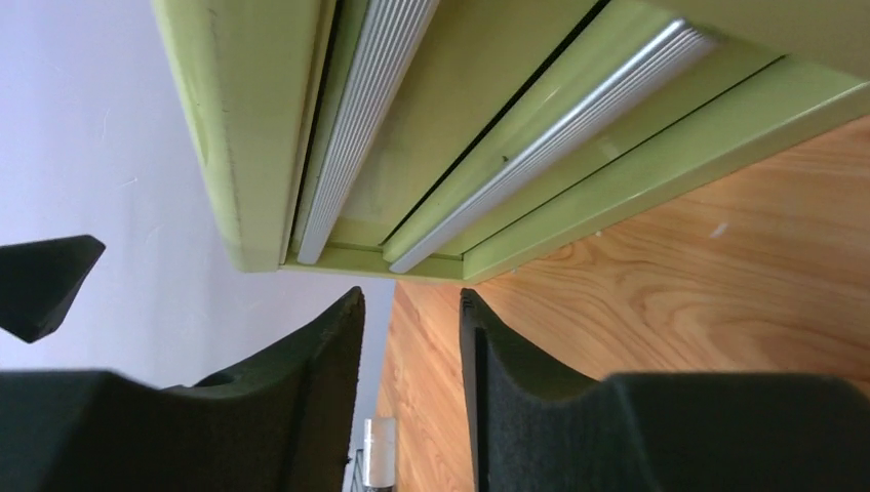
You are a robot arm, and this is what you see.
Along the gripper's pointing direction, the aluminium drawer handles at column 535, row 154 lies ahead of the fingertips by 3.9 centimetres.
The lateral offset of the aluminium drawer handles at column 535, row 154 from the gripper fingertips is 4.1 centimetres to the right.
